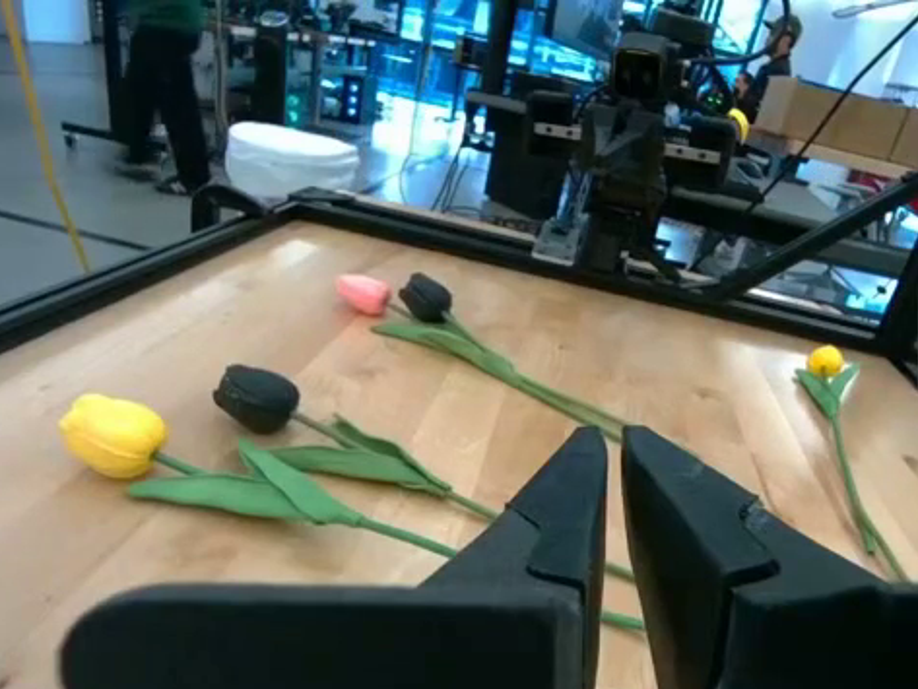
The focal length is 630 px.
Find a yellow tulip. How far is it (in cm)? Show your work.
Pixel: (111, 427)
Endpoints: (70, 411), (152, 455)
Size in pixels = √((152 − 70)² + (455 − 411)²) = 93 px
Actual size ≈ 4.3 cm
Depth = focal length × actual size / size in pixels = 630 × 4.3 / 93 = 29.1 cm
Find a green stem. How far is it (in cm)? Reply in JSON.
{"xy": [163, 459], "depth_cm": 32.3}
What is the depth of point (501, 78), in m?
1.253
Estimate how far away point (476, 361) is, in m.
0.514
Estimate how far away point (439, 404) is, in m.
0.446
